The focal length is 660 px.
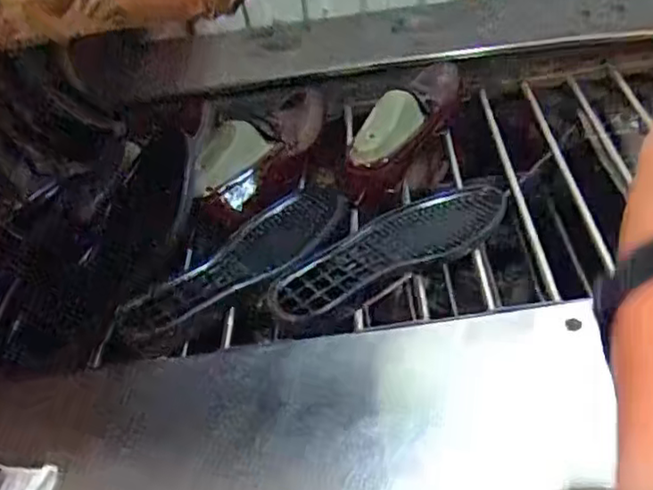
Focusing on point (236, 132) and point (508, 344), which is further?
point (236, 132)

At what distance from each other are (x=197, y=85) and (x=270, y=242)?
0.305 meters

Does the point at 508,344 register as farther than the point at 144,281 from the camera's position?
No

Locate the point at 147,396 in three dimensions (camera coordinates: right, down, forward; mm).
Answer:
(-154, 132, 586)

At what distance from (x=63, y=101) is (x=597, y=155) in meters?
0.701

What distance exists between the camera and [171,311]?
0.720 metres

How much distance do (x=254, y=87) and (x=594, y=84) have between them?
472mm

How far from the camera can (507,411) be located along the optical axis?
520 mm

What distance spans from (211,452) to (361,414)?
0.124 m

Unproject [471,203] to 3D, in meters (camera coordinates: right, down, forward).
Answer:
(0.163, -0.047, 0.728)

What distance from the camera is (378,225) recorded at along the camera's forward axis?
71.6cm

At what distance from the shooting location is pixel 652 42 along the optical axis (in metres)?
0.859

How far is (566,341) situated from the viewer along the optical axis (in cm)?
55.2

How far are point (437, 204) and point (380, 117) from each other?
0.116m

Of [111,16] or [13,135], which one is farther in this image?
[13,135]

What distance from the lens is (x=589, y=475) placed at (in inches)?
18.80

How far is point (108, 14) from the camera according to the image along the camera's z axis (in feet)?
1.213

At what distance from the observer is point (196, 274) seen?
2.373 feet

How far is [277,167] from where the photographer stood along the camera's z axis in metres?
0.799

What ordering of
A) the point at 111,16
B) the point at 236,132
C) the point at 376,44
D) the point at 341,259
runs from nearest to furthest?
the point at 111,16 → the point at 341,259 → the point at 236,132 → the point at 376,44

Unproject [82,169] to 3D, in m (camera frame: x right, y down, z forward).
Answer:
(-0.271, -0.085, 0.762)

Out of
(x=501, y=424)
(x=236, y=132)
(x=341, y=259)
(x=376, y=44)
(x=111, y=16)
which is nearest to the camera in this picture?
(x=111, y=16)

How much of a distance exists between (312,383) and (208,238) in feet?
0.813
